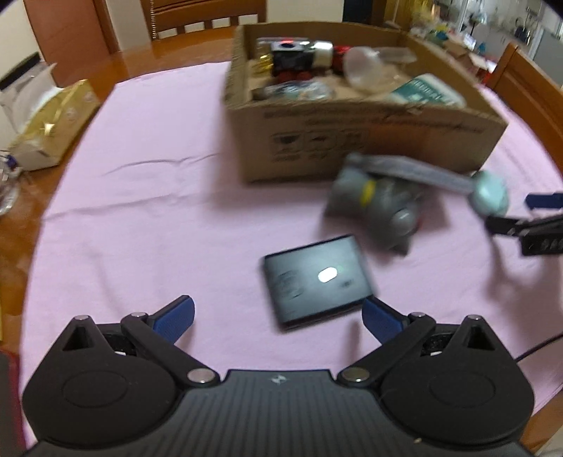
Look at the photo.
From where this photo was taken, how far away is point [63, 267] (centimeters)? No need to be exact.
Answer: 17 cm
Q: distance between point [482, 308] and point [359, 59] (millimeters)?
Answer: 276 mm
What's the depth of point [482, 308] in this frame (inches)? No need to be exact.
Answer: 6 in
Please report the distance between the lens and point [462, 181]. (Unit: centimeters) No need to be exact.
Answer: 16 cm
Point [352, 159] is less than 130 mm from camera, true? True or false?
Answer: False
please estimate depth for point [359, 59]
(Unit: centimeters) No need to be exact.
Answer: 23 cm
